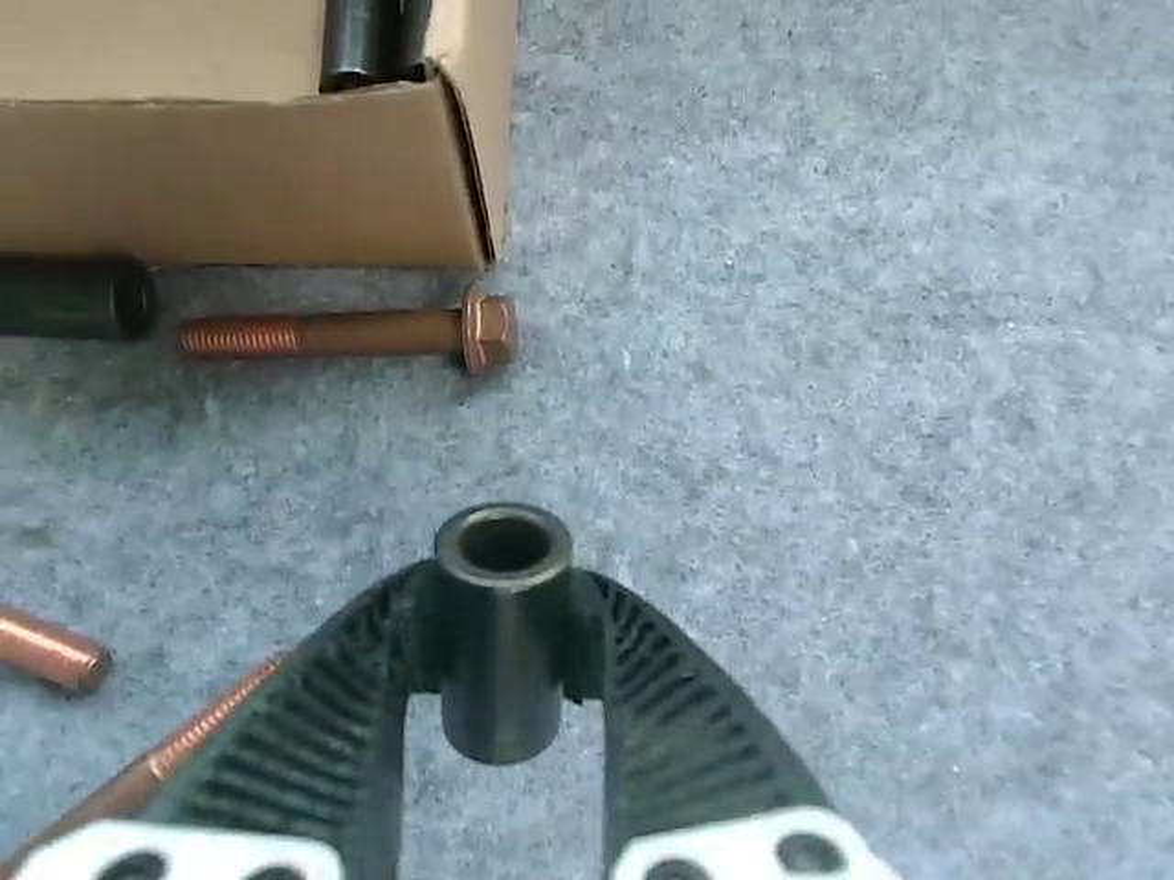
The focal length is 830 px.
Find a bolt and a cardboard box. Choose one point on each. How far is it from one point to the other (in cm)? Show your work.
Bolt: pixel (479, 330), depth ≈ 17.8 cm
Cardboard box: pixel (173, 136), depth ≈ 14.3 cm
Offset in the image plane ≈ 5.5 cm
Depth offset = 17.8 − 14.3 = 3.5 cm
Total distance = √(offset in the image plane² + depth offset²) = √(5.5² + 3.5²) = 6.5 cm
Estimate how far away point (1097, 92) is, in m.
0.206
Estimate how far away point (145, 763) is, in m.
0.159
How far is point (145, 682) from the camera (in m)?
0.175
